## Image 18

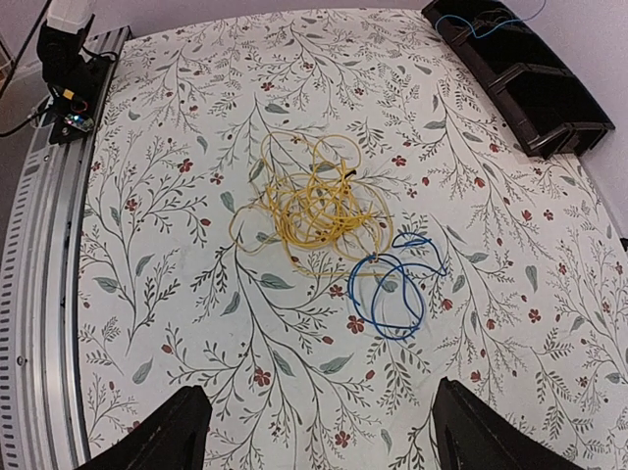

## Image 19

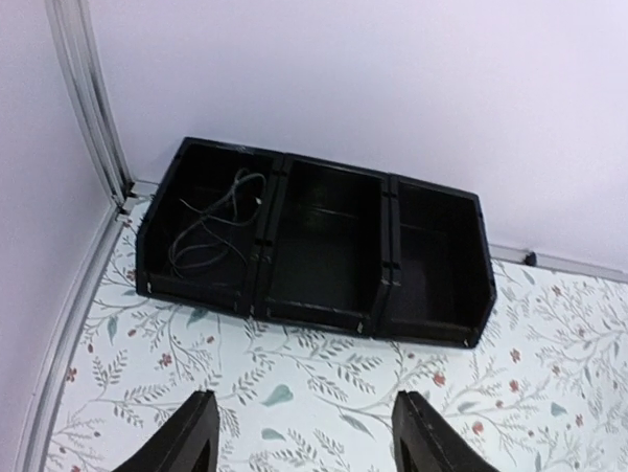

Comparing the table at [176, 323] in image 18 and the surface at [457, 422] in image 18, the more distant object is the table at [176, 323] in image 18.
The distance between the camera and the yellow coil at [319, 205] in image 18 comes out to 34.6 cm.
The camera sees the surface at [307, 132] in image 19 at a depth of 37.3 cm.
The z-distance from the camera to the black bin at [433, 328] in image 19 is 34.5 cm.
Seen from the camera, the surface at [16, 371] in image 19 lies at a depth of 26.3 cm.
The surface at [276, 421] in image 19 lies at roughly 30.8 cm from the camera.
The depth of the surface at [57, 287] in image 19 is 33.9 cm.
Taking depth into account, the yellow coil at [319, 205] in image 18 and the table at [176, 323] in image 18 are 18.4 cm apart.
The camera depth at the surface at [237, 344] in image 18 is 28.0 cm.
